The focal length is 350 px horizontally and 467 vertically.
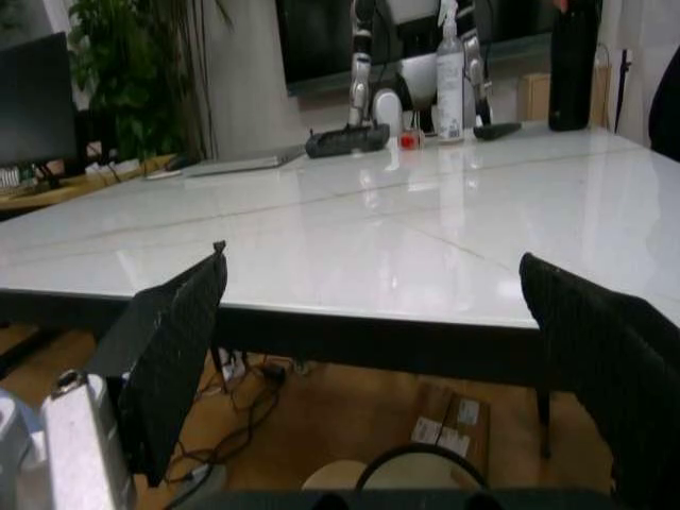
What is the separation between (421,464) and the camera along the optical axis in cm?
62.6

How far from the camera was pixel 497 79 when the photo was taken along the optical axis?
220.3 cm

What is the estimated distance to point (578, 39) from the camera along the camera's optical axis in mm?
632

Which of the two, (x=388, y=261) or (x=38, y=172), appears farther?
(x=38, y=172)

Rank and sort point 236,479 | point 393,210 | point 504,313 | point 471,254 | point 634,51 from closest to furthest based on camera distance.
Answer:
point 504,313
point 471,254
point 393,210
point 236,479
point 634,51

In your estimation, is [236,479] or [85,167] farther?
[85,167]

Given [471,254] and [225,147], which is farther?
[225,147]

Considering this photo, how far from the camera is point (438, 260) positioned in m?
0.309

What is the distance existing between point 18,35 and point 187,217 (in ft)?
13.092

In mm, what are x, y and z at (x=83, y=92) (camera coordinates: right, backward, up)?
(-1909, -2610, 923)

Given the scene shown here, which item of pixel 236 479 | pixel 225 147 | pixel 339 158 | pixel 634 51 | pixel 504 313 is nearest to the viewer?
pixel 504 313

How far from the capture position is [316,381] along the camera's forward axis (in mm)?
1517

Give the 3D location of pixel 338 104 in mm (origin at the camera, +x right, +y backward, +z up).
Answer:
(35, -2658, 869)

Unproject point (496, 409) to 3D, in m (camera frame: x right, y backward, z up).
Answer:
(0.593, -1.237, -0.423)

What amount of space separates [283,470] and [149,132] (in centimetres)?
228.7

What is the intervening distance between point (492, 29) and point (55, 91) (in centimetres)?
226.2

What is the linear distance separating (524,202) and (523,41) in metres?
2.104

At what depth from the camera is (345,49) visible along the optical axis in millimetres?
2389

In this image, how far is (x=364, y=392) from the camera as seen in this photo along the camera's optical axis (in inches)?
55.80

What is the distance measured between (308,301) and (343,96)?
98.28 inches

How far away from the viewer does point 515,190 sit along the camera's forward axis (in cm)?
43.4

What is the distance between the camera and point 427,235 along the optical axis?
35.9 cm

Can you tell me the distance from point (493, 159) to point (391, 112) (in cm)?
53.4
